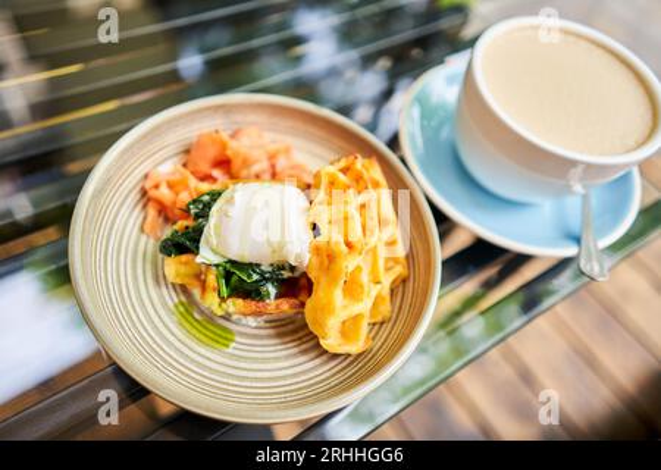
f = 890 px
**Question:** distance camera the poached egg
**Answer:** 0.520 m or so.

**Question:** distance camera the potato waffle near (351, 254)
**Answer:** 0.522 m or so.

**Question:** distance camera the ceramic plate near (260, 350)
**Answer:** 0.539 m or so.

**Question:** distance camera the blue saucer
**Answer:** 0.636 m or so.

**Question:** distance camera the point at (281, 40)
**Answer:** 0.713 m or so.

